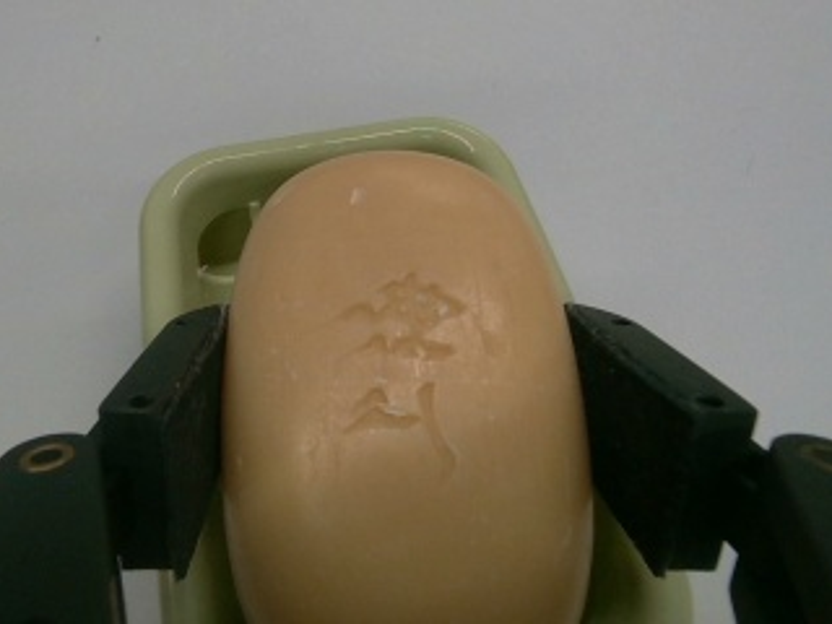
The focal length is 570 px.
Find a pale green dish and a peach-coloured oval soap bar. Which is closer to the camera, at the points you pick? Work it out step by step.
Pale green dish: at (206, 198), depth ~ 12.9 cm
Peach-coloured oval soap bar: at (409, 487), depth ~ 7.1 cm
Depths: 7.1 < 12.9
Closer to the camera: peach-coloured oval soap bar
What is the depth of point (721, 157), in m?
0.168
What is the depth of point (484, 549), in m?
0.070
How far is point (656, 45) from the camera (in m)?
0.189
